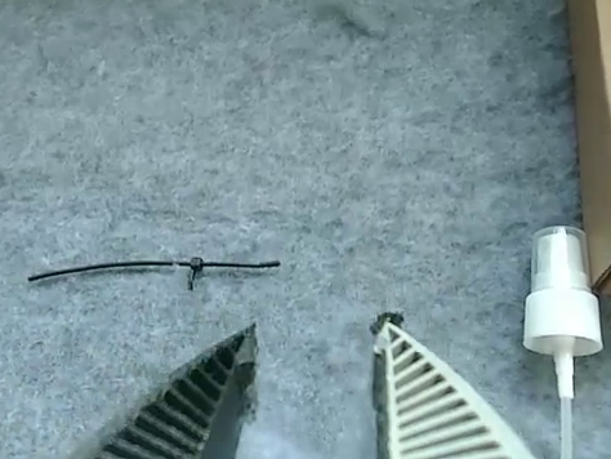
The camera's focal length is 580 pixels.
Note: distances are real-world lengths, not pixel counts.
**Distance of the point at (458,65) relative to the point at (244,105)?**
about 9.6 centimeters

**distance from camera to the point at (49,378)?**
about 22.9 centimeters

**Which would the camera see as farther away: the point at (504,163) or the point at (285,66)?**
the point at (285,66)

